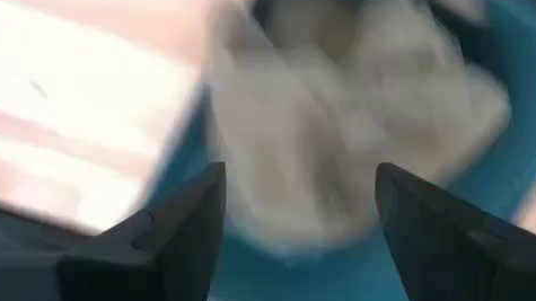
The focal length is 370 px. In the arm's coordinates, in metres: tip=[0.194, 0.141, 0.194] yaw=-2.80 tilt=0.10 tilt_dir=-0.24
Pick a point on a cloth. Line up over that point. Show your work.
Cloth: at (354, 97)
Where the gripper would land: (306, 97)
Gap right in the image ≈ 0.025 m
Gap up in the image ≈ -0.001 m
Image right, in the arm's axes = (cos(yaw), sin(yaw)) = (cos(-2.80), sin(-2.80)) = (-0.942, -0.335)
Image up, in the arm's axes = (-sin(yaw), cos(yaw)) = (0.335, -0.942)
Move = gap right × image right + gap up × image up = 0.025 × (-0.942, -0.335) + (-0.001) × (0.335, -0.942) = (-0.024, -0.007) m
New position = tip + move = (0.194, 0.141) + (-0.024, -0.007) = (0.170, 0.134) m
Distance to move = √((-0.024)² + (-0.007)²) = 0.025 m
Lined up already (within 0.02 m)? 0.025 ≥ 0.02, so no
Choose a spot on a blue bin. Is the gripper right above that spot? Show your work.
Blue bin: at (344, 283)
Where the gripper would land: (306, 97)
Gap right in the image ≈ 0.034 m
Gap up in the image ≈ -0.158 m
Image right, in the arm's axes = (cos(yaw), sin(yaw)) = (cos(-2.80), sin(-2.80)) = (-0.942, -0.335)
Image up, in the arm's axes = (-sin(yaw), cos(yaw)) = (0.335, -0.942)
Move = gap right × image right + gap up × image up = 0.034 × (-0.942, -0.335) + (-0.158) × (0.335, -0.942) = (-0.085, 0.137) m
New position = tip + move = (0.194, 0.141) + (-0.085, 0.137) = (0.109, 0.278) m
Distance to move = √((-0.085)² + 0.137²) = 0.161 m
Lined up (within 0.02 m)? 0.161 ≥ 0.02, so no
